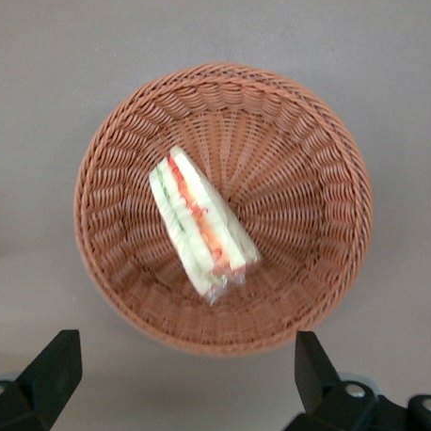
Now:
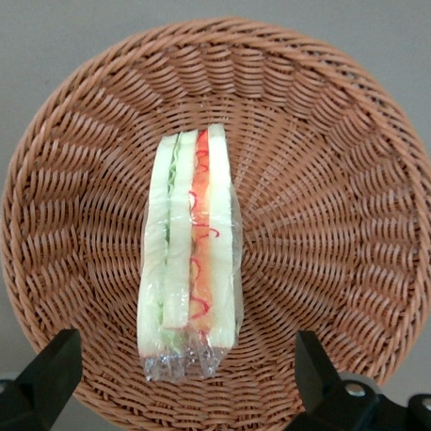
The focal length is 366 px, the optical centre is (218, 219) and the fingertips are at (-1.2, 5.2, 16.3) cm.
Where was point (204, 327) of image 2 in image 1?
[226, 261]
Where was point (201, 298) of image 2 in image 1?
[215, 248]
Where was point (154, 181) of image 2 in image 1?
[158, 202]
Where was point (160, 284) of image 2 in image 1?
[190, 253]
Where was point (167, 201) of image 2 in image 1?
[172, 209]
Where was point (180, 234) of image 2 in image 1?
[187, 222]
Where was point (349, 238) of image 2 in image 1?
[312, 187]
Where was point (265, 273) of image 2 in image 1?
[259, 226]
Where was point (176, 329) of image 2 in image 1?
[211, 271]
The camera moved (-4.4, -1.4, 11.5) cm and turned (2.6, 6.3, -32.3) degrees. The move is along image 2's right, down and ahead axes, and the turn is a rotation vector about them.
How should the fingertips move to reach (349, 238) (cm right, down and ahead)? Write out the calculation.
Same point in image 1: (312, 187)
Lens distortion: small
Without the rotation = (312, 187) rotated by (-2.6, -6.3, 32.3) degrees = (270, 246)
Shift in x = 270 − 349 = -79 px
Pixels from centre = 270 − 218 = 52 px
Depth = (focal length × move right − pixels from centre × move ahead) / shift = (366 × (-4.4) − 52 × 11.5) / (-79) = (-1610.4 − 598) / (-79) = -2208.4 / (-79) = 28.0 cm
Right of the camera = (x − centre x) × depth / focal length = (349 − 218) × 28.0 / 366 = 10.0 cm
Down from the camera = (y − centre y) × depth / focal length = (238 − 219) × 28.0 / 366 = 1.5 cm
Offset = (right, down, depth) − fingertips = (10.0, 1.5, 28.0) − (-1.2, 5.2, 16.3) = (11.2, -3.7, 11.7) cm
Would the fingertips close on that exact spot? no
